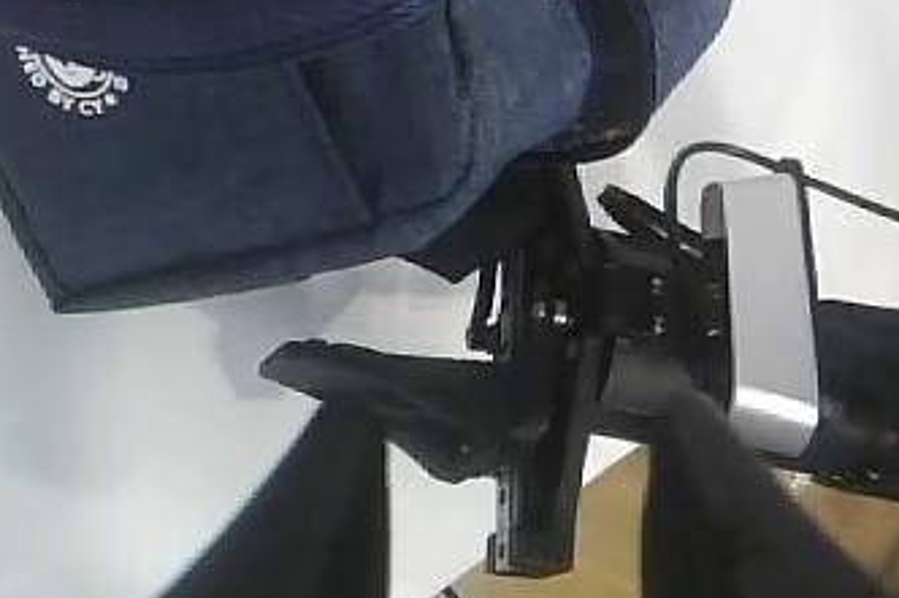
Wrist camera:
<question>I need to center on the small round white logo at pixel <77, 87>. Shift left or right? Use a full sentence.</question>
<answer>The small round white logo at pixel <77, 87> lies to the gripper's left.</answer>
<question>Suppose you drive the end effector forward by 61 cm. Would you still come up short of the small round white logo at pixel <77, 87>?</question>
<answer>no</answer>
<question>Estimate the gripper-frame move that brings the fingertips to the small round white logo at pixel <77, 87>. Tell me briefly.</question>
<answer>Move 12.0 cm left, 4.6 cm down and 24.8 cm forward.</answer>
